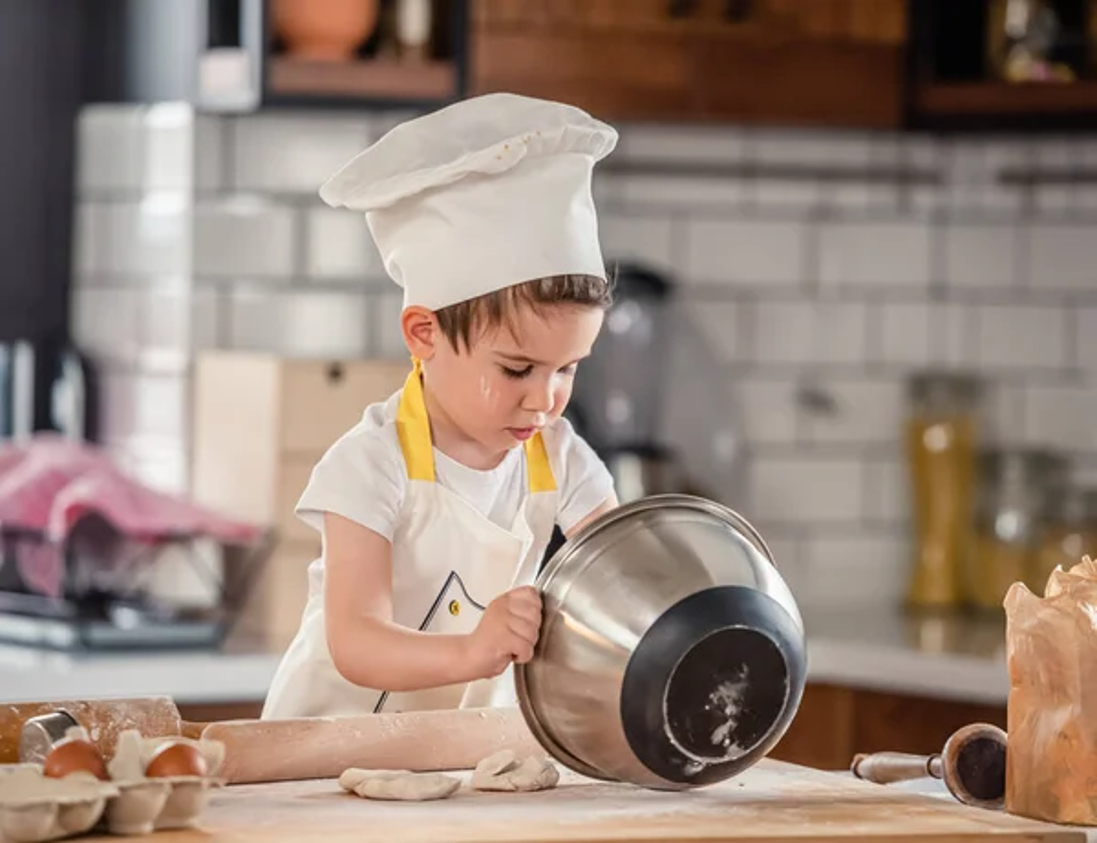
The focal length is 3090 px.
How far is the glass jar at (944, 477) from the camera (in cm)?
499.5
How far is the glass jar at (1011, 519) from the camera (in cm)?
498.1
